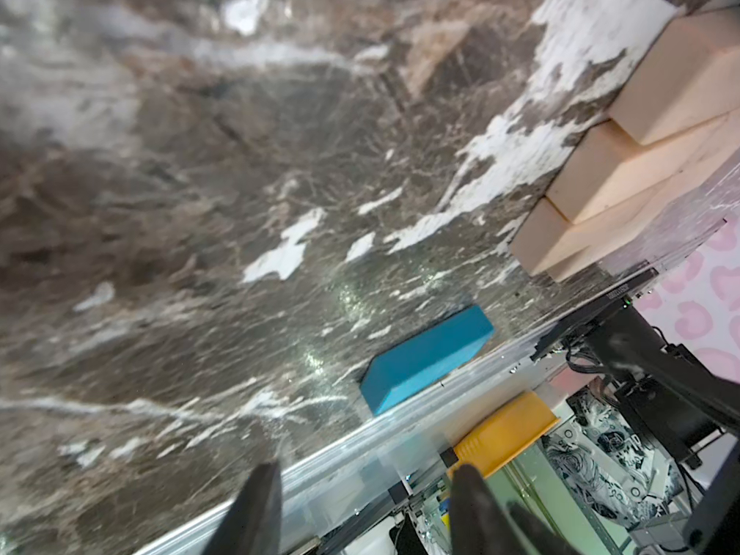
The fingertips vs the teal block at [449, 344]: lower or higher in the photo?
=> lower
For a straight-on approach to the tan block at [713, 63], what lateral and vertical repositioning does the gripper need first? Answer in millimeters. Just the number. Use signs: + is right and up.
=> (86, 64)
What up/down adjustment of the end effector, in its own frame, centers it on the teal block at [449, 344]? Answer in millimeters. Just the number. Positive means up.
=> -59
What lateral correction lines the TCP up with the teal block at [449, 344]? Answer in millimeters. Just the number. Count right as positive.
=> 36
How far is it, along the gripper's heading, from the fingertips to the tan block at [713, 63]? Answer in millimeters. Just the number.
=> 62
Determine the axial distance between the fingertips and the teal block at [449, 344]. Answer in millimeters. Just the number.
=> 108
